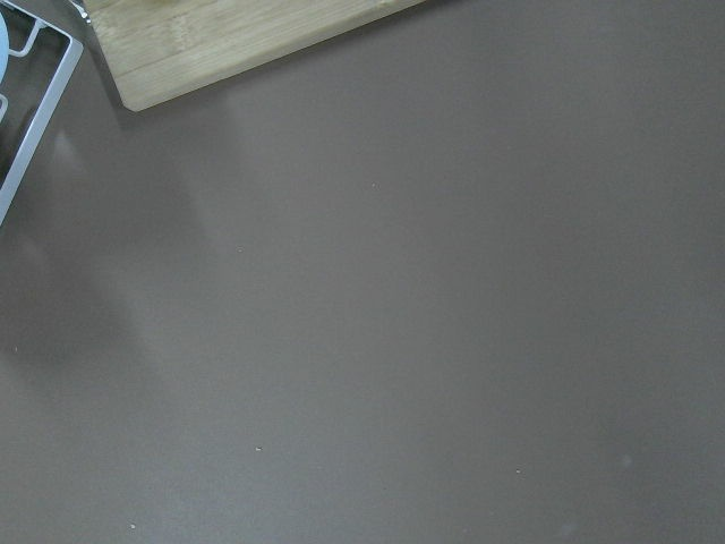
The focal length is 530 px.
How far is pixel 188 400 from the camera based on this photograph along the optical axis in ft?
1.245

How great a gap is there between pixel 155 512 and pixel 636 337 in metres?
0.370

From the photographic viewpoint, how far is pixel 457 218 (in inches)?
14.47

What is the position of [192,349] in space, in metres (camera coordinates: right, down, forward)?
(-0.122, 0.053, 0.377)

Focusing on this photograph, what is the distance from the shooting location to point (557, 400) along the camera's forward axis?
1.240ft

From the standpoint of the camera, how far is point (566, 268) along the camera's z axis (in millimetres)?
370

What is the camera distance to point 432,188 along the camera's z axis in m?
0.366

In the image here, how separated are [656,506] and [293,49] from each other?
41.4 cm

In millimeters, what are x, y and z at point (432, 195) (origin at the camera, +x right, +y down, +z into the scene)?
(48, -55, 366)

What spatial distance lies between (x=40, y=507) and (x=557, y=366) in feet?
1.287

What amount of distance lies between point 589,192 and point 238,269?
0.251 meters

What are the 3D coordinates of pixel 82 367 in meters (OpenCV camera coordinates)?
(-0.202, 0.067, 0.378)

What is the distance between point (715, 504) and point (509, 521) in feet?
0.499

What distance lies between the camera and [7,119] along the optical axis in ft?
1.183

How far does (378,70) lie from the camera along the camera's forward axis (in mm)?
360

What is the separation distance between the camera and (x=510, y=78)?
1.179 ft

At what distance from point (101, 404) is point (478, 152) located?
0.323 m

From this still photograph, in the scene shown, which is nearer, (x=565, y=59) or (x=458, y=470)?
(x=565, y=59)

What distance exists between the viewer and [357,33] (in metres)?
0.358
